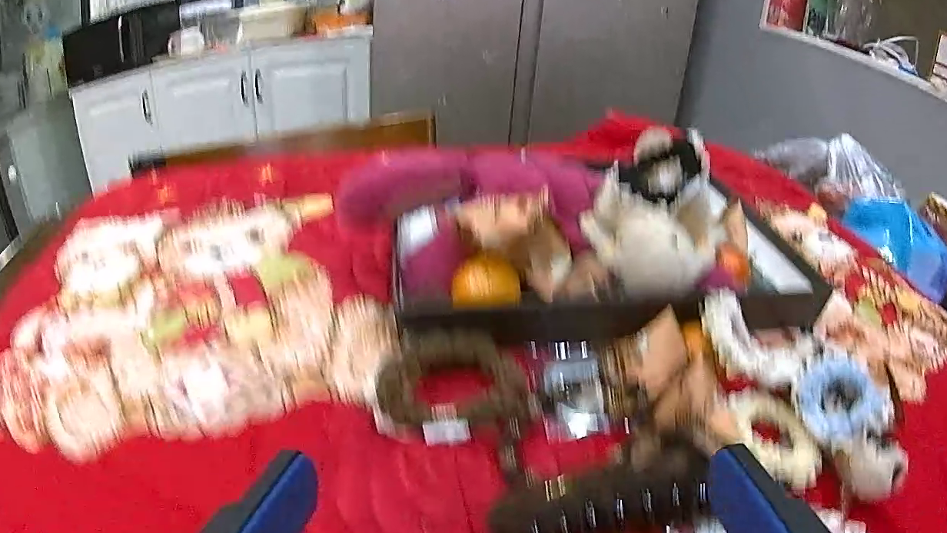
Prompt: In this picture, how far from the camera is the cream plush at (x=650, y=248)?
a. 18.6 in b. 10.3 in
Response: b.

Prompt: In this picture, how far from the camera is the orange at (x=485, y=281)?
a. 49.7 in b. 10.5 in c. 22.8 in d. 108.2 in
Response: b.

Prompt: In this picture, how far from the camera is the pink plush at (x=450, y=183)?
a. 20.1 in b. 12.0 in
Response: b.

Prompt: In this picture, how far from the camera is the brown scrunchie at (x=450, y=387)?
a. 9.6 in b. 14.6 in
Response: a.

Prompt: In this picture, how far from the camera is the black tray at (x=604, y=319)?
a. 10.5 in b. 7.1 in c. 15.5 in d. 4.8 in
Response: a.

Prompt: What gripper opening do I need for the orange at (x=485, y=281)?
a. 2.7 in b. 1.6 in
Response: b.

